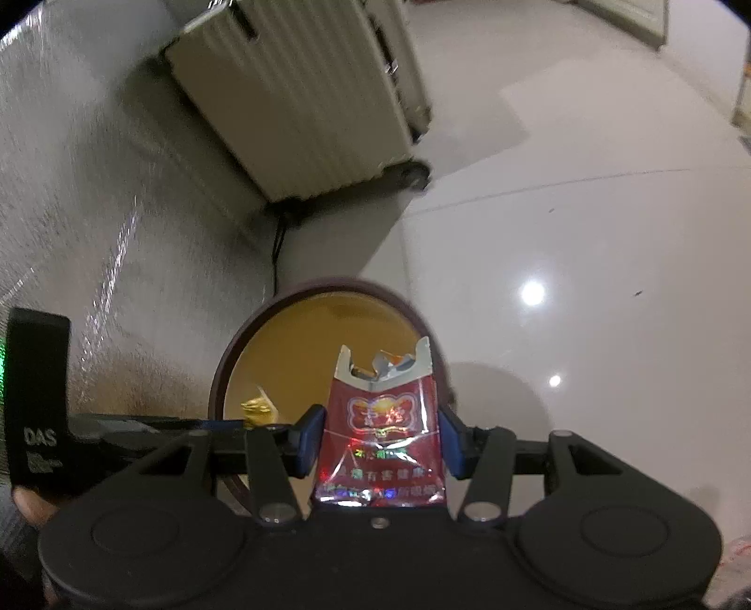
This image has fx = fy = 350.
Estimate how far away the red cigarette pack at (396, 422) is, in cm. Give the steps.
Actual span ≈ 4.0 cm
Edges: (325, 426), (438, 421)
Apparent span = sqrt((438 - 325)^2 + (426 - 421)^2) = 113 px
Depth = focal length * actual span / apparent span = 350 * 4.0 / 113 = 12.4 cm
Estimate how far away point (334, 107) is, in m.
0.523
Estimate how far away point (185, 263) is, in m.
0.442
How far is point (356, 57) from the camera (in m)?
0.437
